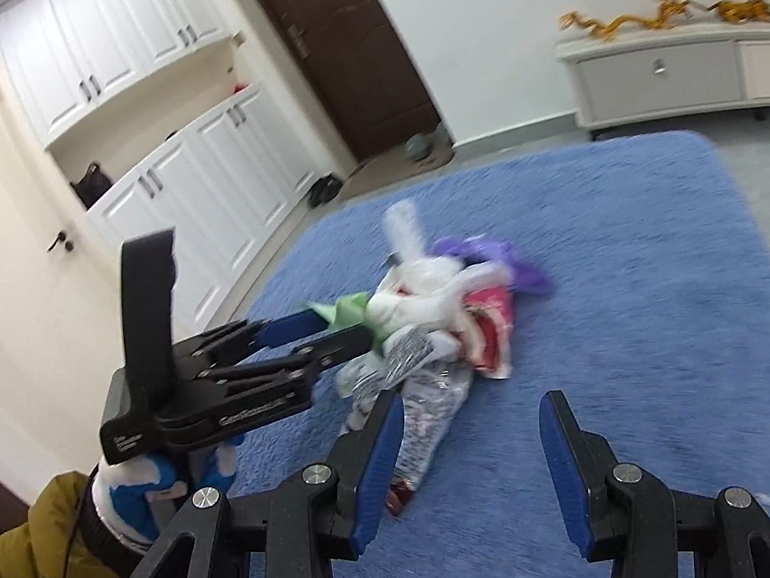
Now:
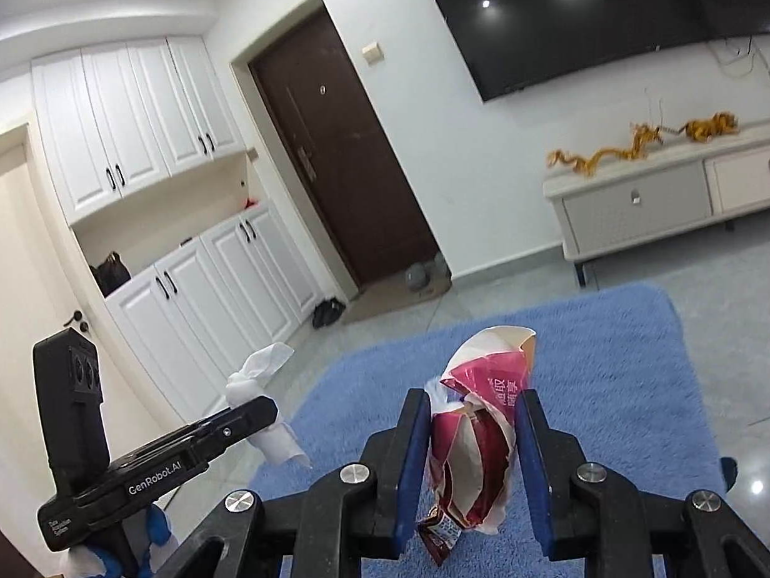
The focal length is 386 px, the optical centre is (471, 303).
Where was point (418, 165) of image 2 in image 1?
[416, 29]
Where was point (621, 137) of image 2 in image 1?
[644, 7]
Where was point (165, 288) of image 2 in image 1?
[150, 186]
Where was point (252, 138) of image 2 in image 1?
[237, 23]
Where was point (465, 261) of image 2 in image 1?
[470, 128]
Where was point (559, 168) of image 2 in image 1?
[573, 31]
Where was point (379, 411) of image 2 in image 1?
[346, 283]
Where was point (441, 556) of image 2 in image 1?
[402, 499]
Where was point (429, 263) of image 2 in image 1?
[430, 134]
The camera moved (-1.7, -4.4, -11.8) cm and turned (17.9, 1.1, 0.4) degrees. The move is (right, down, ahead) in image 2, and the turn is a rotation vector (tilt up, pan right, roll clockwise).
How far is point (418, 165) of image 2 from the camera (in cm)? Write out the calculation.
Match in image 1: (416, 29)
Lens distortion: too large to triangulate
Depth ≈ 166.6 cm
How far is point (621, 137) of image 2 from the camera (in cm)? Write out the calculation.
Match in image 1: (644, 7)
Lens distortion: too large to triangulate
Depth ≈ 143.3 cm
